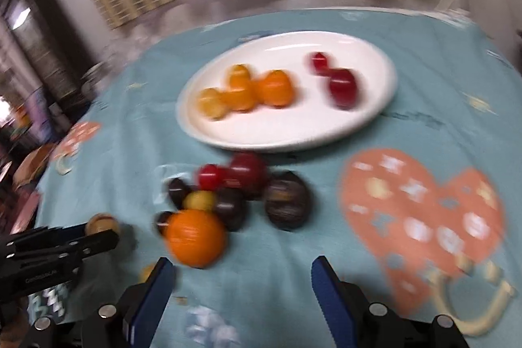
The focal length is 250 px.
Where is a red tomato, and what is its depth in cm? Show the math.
Pixel: (210, 177)
Opposite edges: (209, 190), (212, 164)
Span in pixels = √((212 − 209)² + (190 − 164)²) = 26 px
Real span ≈ 2.4 cm
Depth = focal length × real span ÷ span in pixels = 250 × 2.4 ÷ 26 = 23.1 cm
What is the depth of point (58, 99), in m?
1.367
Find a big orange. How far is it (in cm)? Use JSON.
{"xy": [197, 237], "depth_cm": 17.1}
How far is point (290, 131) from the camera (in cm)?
24.0
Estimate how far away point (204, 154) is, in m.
0.269
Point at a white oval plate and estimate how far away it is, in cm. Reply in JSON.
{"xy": [311, 122], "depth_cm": 23.7}
